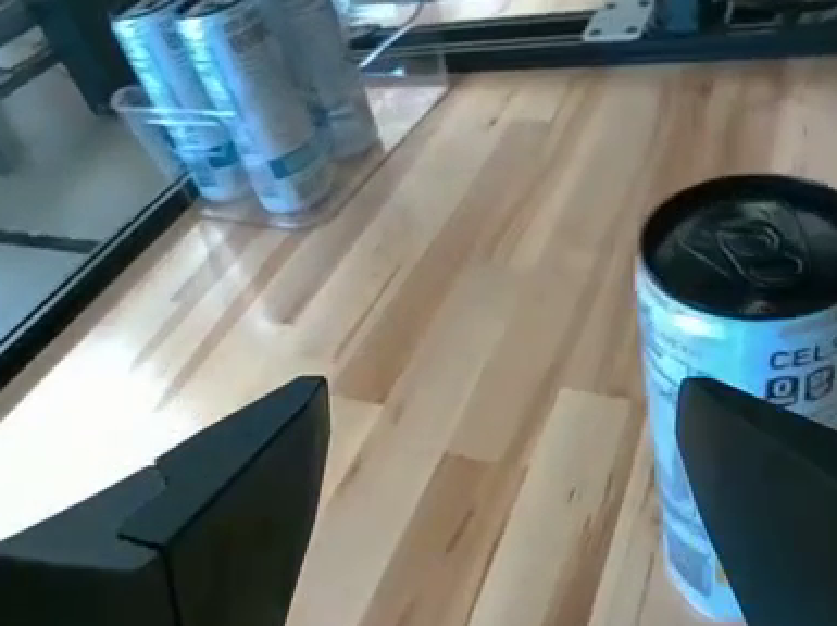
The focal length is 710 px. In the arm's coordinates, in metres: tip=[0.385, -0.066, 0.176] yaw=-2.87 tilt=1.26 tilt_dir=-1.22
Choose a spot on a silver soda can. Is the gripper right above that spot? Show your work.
Silver soda can: pixel (240, 66)
Where the gripper would land: below the image
Error right in the image ~ -0.165 m
Error up in the image ~ 0.374 m
Image right, in the arm's axes = (cos(yaw), sin(yaw)) = (cos(-2.87), sin(-2.87)) = (-0.963, -0.268)
Image up, in the arm's axes = (-sin(yaw), cos(yaw)) = (0.268, -0.963)
Move = error right * image right + error up * image up = -0.165 * (-0.963, -0.268) + 0.374 * (0.268, -0.963) = (0.259, -0.316) m
Target = tip + move = (0.385, -0.066) + (0.259, -0.316) = (0.644, -0.382) m
Length of the move = sqrt(0.259**2 + (-0.316)**2) = 0.409 m
Lined up (within 0.02 m)? 0.409 >= 0.02, so no
